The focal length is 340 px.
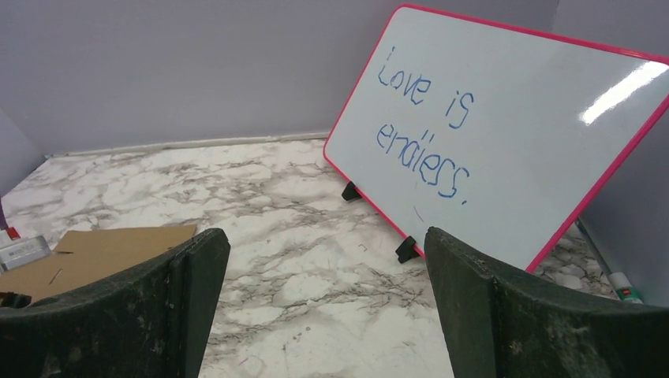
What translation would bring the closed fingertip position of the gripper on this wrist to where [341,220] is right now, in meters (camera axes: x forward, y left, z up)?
(0.407, -0.013, -0.029)

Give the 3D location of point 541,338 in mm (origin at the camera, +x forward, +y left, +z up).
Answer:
(63, -38, -28)

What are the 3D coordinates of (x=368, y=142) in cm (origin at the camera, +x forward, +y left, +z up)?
(57.1, -5.2, 8.1)

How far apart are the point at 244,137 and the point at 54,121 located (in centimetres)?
47.3

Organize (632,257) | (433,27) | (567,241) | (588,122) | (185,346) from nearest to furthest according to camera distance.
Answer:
(185,346)
(588,122)
(632,257)
(567,241)
(433,27)

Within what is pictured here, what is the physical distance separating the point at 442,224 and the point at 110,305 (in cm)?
41.0

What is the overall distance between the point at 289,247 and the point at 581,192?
0.378 meters

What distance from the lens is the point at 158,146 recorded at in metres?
0.818

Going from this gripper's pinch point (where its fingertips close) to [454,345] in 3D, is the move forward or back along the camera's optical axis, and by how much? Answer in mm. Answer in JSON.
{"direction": "back", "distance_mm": 37}

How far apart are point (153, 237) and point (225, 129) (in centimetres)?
32.0

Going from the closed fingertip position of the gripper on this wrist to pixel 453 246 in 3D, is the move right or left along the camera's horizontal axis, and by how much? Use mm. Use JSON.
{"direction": "right", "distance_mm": 44}

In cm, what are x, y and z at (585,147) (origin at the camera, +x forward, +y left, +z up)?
(33.2, -24.4, 4.3)

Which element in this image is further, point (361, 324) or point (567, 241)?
point (567, 241)

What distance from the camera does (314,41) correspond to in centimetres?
64.7

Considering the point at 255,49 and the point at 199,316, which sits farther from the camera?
the point at 255,49

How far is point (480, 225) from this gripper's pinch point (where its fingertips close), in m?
0.305

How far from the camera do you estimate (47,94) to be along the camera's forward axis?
774 millimetres

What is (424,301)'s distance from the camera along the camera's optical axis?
0.433 meters

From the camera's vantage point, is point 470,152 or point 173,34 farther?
point 173,34

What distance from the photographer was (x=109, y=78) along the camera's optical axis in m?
0.733

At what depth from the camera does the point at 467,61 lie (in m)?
0.452

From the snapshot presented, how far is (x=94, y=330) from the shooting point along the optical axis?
0.068 metres

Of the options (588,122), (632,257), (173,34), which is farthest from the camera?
(173,34)

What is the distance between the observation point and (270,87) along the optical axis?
0.721 meters

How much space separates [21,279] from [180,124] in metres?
0.420

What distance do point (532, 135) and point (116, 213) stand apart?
0.700 metres

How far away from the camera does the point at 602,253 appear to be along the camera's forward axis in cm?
45.6
